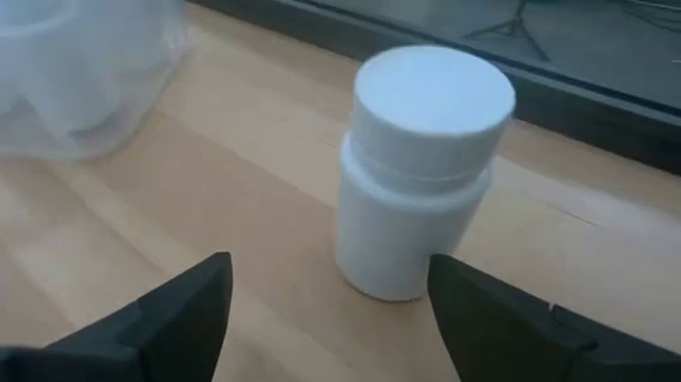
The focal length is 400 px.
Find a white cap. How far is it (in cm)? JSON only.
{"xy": [434, 96], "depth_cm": 8.6}
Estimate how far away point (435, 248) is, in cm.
10.8
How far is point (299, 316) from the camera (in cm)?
13.0
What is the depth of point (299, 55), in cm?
23.8
